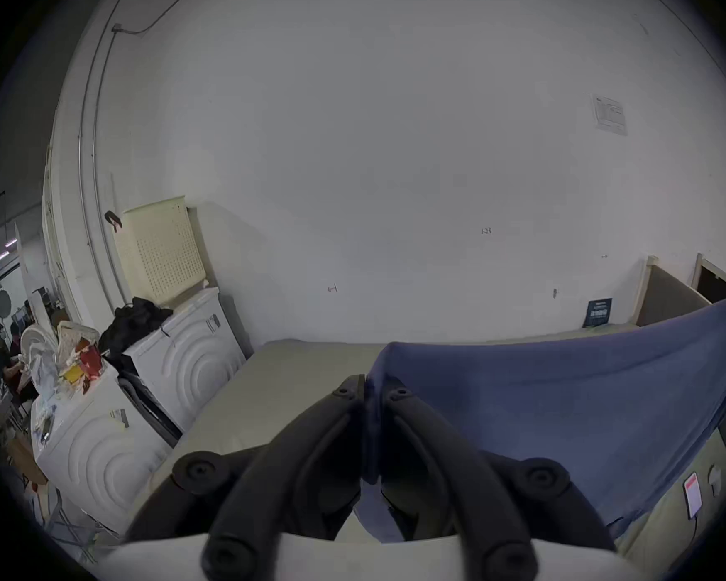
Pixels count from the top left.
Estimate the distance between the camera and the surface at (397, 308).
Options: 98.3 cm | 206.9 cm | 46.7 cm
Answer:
98.3 cm
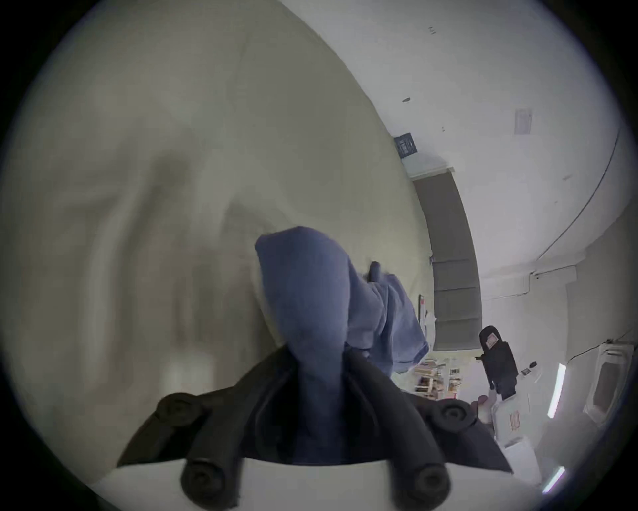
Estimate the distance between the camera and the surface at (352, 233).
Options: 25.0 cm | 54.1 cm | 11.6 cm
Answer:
25.0 cm
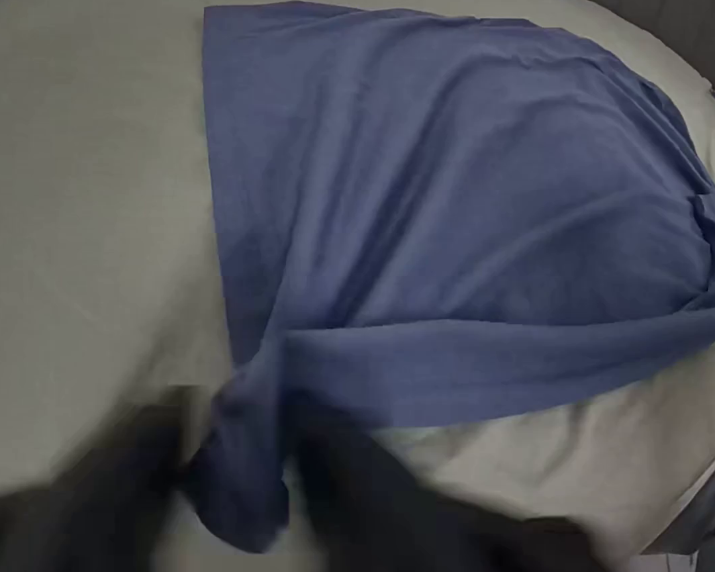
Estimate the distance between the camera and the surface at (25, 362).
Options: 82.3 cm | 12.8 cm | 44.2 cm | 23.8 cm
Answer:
12.8 cm
